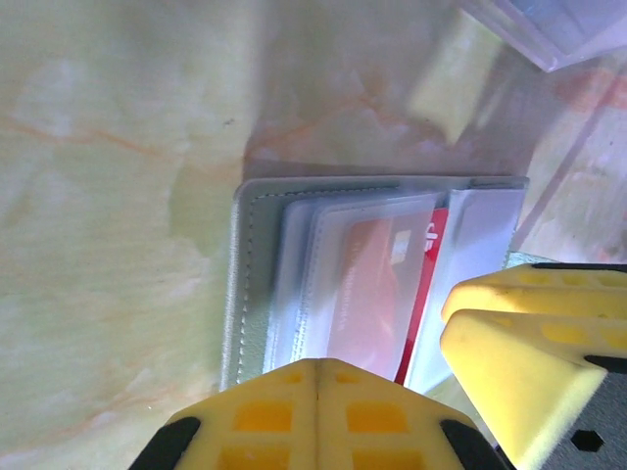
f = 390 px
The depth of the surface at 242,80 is 78 millimeters.
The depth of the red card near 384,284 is 119 millimeters.
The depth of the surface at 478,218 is 153 millimeters.
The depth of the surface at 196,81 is 72 millimeters.
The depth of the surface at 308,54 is 86 millimeters.
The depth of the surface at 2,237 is 60 millimeters.
